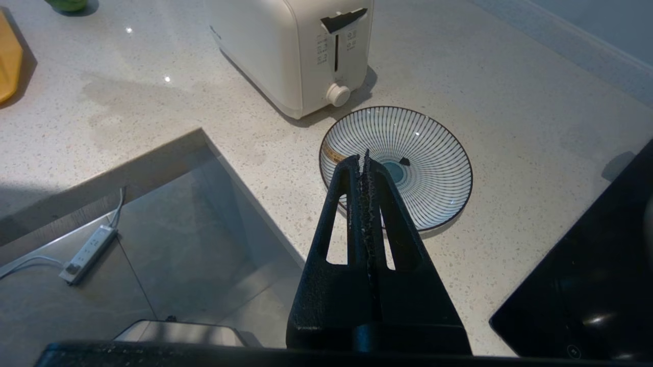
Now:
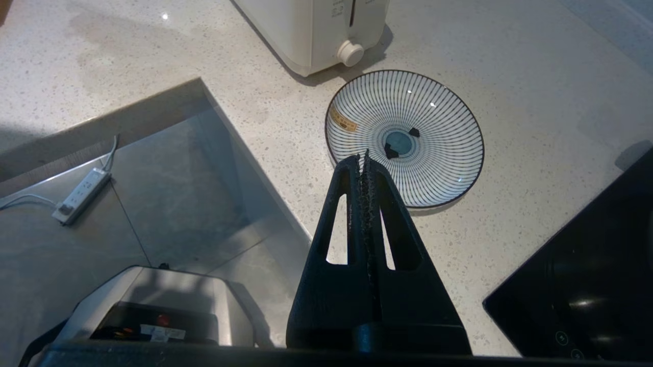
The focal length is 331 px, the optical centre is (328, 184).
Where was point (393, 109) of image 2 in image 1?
[382, 142]
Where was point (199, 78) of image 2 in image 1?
[200, 128]
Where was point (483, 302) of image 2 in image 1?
[490, 320]
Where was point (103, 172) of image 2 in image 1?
[109, 228]
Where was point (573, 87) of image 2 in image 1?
[550, 108]
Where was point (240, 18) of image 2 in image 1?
[236, 72]
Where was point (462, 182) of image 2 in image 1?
[455, 204]
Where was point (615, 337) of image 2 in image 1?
[630, 348]
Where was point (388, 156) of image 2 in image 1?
hidden
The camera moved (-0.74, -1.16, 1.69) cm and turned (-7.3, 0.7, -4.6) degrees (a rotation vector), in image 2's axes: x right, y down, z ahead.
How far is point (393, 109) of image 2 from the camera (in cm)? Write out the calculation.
In image 1: (382, 142)
Lens distortion: small
Corrected for the turn = (382, 142) rotated by (7.3, -0.7, 4.6) degrees = (384, 103)
Parallax in x = 384 - 393 = -9 px, too small to triangulate
Estimated depth ~ 40.8 cm
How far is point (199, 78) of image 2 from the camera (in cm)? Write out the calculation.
In image 1: (200, 128)
Lens distortion: small
Corrected for the turn = (200, 128) rotated by (7.3, -0.7, 4.6) degrees = (198, 72)
Parallax in y = 72 - 78 = -6 px, too small to triangulate
Estimated depth ~ 40.6 cm
